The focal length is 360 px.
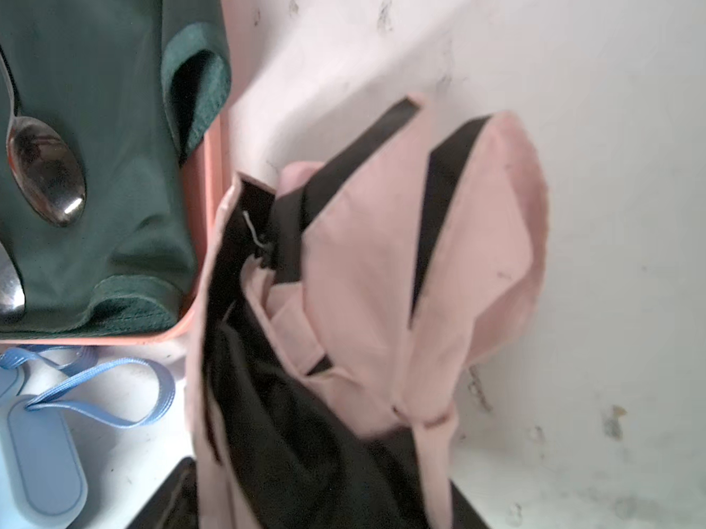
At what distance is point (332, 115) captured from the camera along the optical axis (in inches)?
4.93

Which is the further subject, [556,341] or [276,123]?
[276,123]

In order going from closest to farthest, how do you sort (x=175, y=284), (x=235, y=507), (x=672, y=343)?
(x=235, y=507) < (x=672, y=343) < (x=175, y=284)

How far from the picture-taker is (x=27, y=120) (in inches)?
6.07

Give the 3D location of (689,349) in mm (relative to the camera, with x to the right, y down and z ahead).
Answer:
(79, 19, 98)

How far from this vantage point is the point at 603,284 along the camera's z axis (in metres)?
0.103

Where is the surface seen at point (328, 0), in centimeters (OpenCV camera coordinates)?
(-1.0, -8.7, 12.8)

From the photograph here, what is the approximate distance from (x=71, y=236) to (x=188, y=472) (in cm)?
14.5

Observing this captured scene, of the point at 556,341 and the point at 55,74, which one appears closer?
the point at 556,341

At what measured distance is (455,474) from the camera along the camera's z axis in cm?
11.0

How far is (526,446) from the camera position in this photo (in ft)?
0.346

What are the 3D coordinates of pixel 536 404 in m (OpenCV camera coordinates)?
(0.049, 0.036, 0.105)

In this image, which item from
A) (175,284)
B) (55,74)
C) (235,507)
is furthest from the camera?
(55,74)

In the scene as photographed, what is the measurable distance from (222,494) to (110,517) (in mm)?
144

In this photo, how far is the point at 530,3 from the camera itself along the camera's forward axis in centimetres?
11.0

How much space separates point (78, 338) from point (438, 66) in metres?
0.171

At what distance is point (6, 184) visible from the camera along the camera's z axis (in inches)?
6.59

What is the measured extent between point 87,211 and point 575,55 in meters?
0.189

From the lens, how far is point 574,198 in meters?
0.106

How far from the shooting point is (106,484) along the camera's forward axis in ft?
0.493

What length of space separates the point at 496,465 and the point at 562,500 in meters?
0.016

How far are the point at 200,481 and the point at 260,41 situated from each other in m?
0.138

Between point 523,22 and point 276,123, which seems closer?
point 523,22
